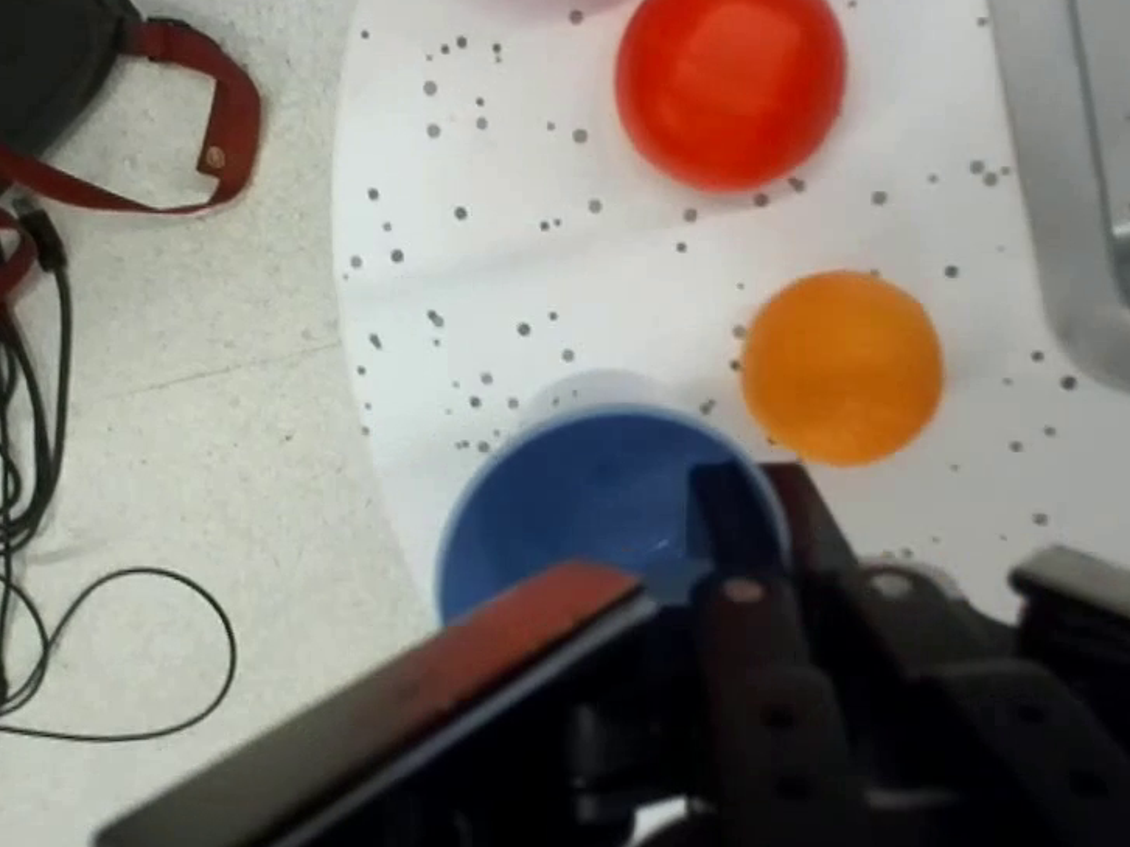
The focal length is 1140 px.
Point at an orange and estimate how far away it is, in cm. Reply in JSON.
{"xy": [844, 365], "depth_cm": 22.9}
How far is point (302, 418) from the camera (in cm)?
89.8
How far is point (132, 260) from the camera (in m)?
0.89
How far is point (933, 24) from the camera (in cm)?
23.6
